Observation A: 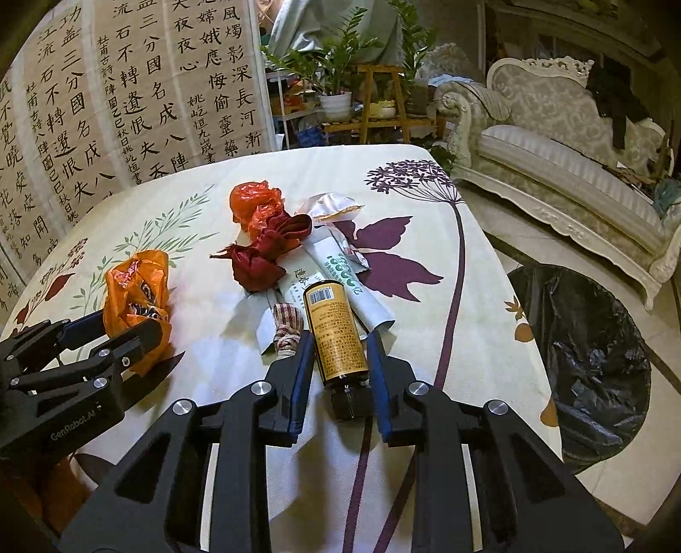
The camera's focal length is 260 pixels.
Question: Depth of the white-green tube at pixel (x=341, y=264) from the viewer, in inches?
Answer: 6.7

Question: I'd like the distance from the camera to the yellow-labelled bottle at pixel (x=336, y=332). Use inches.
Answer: 4.8

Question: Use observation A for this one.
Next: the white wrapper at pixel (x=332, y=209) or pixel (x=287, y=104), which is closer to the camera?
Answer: white wrapper at pixel (x=332, y=209)

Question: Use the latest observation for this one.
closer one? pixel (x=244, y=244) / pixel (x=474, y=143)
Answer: pixel (x=244, y=244)

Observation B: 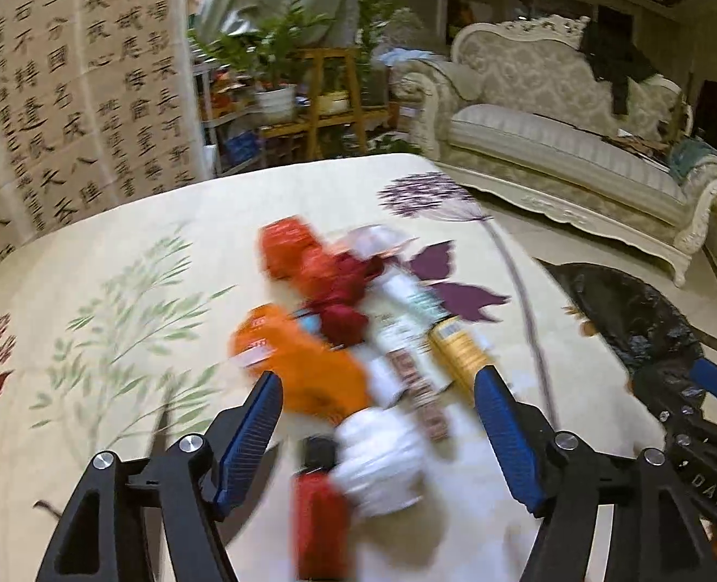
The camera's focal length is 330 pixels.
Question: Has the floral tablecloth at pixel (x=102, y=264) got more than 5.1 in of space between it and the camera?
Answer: Yes

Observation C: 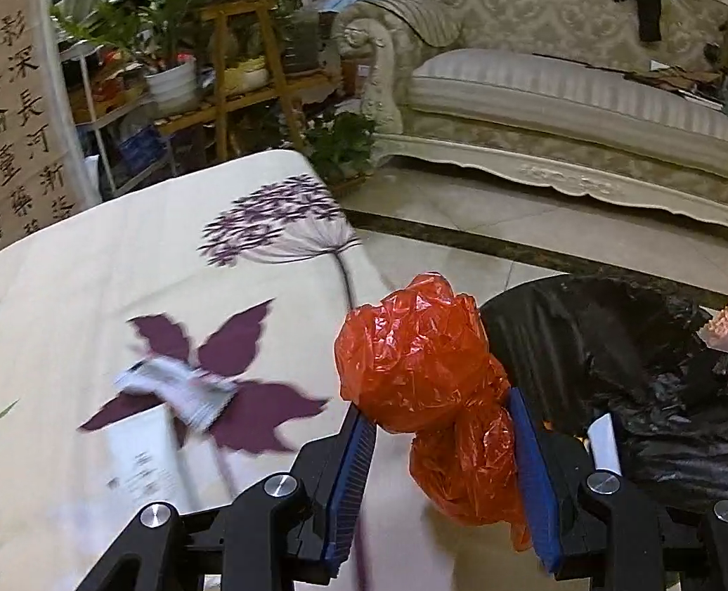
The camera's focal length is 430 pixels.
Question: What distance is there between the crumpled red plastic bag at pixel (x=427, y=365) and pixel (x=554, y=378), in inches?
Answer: 11.0

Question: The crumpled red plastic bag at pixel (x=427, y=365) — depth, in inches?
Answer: 4.0

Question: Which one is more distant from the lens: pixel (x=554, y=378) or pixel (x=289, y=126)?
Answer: pixel (x=289, y=126)

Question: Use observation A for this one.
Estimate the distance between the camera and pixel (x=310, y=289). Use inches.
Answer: 5.4

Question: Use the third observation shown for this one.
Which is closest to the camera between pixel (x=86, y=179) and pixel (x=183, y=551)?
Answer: pixel (x=183, y=551)

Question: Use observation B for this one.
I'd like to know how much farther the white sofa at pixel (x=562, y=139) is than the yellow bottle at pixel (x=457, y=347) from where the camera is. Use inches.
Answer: 39.8

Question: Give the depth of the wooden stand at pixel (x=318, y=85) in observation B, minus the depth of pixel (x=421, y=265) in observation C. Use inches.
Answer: -9.3

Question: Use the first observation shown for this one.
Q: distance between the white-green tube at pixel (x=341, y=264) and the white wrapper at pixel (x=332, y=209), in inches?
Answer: 2.3

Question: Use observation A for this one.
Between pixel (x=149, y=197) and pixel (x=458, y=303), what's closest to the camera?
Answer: pixel (x=458, y=303)

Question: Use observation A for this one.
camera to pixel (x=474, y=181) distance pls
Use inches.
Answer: 54.1

